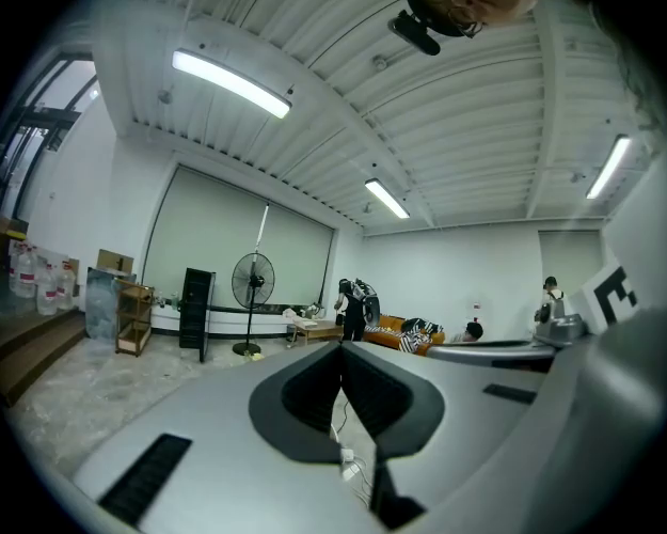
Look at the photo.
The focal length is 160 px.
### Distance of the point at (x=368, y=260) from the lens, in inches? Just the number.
163.0

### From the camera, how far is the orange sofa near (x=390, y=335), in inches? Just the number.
108.4

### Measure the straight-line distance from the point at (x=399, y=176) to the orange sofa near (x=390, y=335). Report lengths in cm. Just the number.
262.1

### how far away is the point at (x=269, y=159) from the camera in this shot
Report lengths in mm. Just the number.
2075

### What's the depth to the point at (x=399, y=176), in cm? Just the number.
183.2

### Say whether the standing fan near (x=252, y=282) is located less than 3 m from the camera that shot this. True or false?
true

